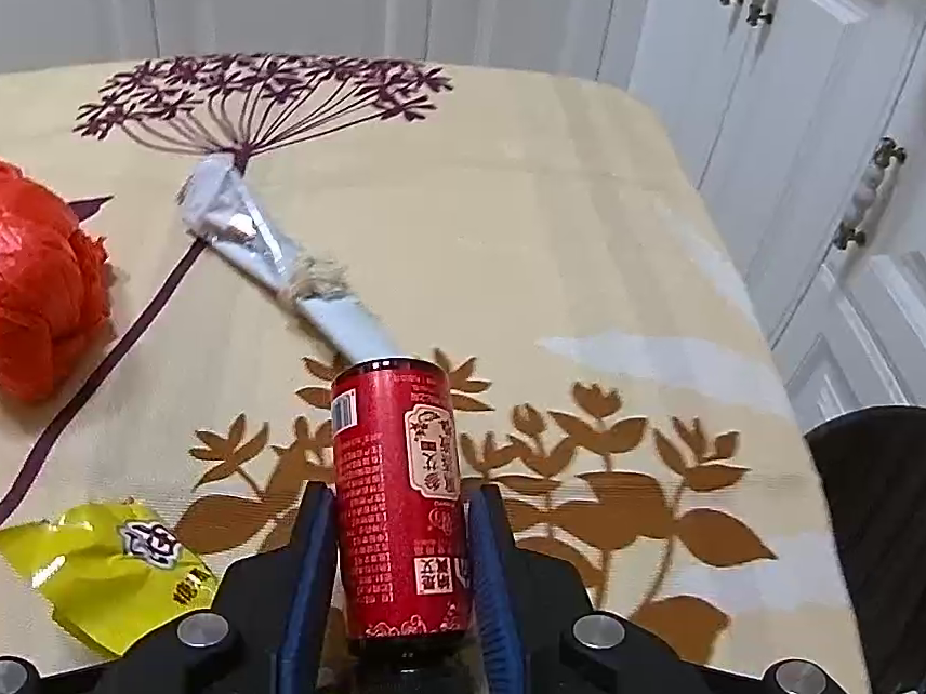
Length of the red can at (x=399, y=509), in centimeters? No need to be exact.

5 cm

